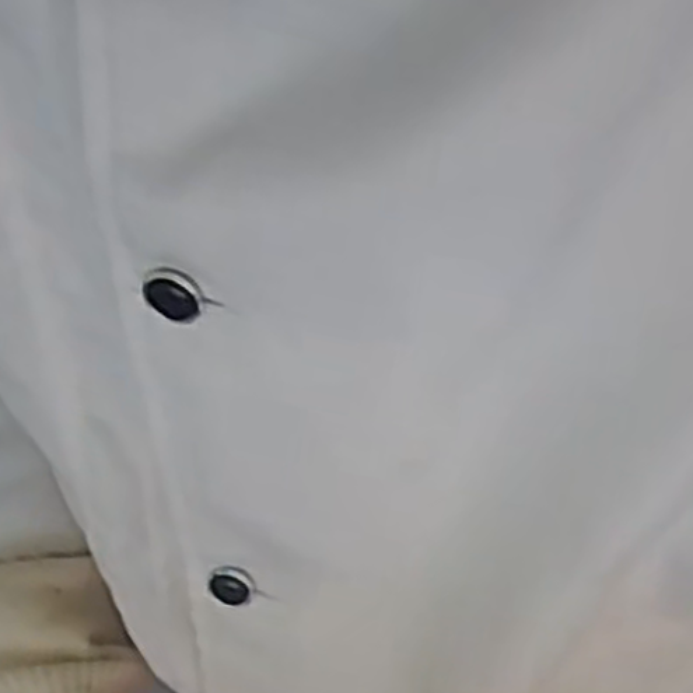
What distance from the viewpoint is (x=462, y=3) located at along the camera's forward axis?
20.0 cm

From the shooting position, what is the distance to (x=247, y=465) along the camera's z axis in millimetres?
280

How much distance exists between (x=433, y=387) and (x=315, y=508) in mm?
58

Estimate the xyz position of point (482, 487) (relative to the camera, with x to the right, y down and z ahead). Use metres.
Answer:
(0.033, 0.034, 0.254)

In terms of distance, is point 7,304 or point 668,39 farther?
point 7,304

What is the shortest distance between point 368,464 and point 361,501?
0.048 ft

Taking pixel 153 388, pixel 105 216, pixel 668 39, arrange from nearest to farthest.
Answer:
pixel 668 39, pixel 105 216, pixel 153 388

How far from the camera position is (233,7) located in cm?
21.9

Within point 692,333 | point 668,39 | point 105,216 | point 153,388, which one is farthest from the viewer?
point 153,388

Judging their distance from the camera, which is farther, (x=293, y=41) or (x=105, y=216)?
(x=105, y=216)

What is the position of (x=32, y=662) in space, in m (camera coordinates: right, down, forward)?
(-0.107, 0.108, 0.358)

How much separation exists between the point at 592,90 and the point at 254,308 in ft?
0.292

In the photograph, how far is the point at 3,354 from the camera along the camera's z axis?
0.981 ft

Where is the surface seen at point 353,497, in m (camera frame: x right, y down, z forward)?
(0.002, 0.039, 0.275)

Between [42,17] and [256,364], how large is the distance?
85 millimetres

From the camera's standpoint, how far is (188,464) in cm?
28.7

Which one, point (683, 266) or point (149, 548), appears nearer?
point (683, 266)

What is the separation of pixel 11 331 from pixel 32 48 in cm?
8.1

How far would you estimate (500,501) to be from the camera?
0.832 ft

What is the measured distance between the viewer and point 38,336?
294mm

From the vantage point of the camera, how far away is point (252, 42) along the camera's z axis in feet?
0.720

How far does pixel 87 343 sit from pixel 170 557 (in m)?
0.073

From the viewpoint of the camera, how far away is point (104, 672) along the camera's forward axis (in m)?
0.363
